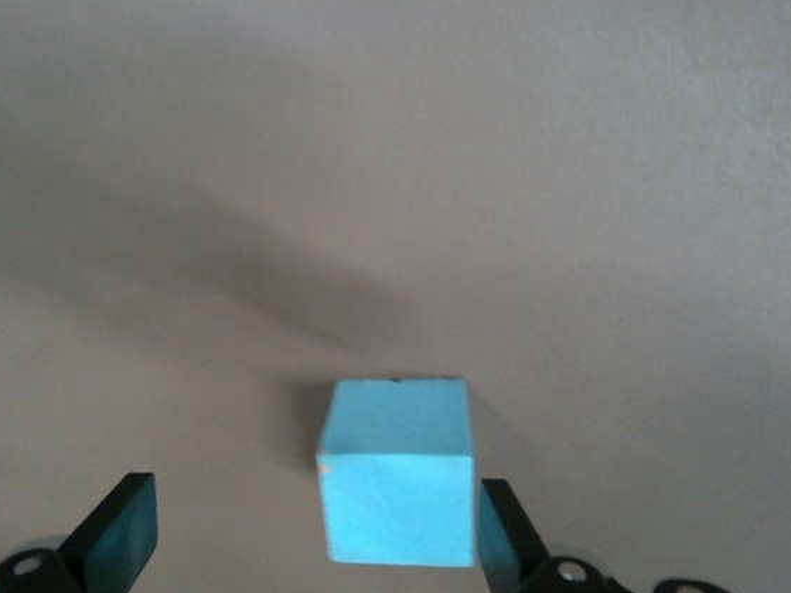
> From the tips of the fingers, how far forward along the approach axis is the cyan block (cm)?
4.5 cm.
> How far apart sideways are the gripper tips and the cyan block, and in what direction (cm)?
Right: 2.8 cm.
